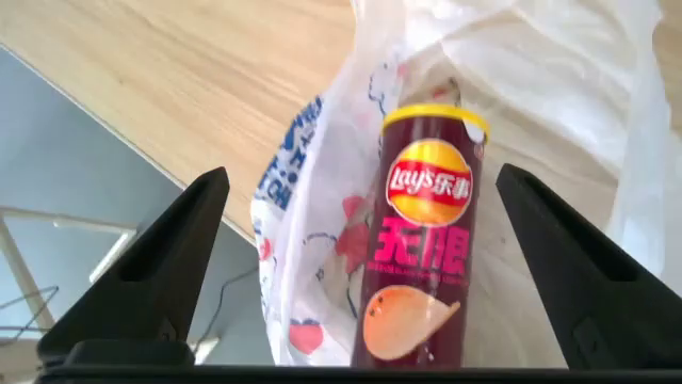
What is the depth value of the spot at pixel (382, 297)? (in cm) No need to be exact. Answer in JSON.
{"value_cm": 19}
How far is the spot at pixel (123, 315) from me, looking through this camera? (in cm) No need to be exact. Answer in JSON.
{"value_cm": 7}
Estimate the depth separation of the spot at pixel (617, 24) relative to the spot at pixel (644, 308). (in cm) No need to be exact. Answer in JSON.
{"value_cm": 11}
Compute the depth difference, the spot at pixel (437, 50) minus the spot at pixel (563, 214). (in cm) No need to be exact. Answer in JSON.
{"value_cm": 15}
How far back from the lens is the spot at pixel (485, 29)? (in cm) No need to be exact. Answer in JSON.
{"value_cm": 24}
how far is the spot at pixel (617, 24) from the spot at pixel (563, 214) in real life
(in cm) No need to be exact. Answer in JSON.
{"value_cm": 15}
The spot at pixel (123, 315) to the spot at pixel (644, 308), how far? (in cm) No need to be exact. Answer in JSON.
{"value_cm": 10}
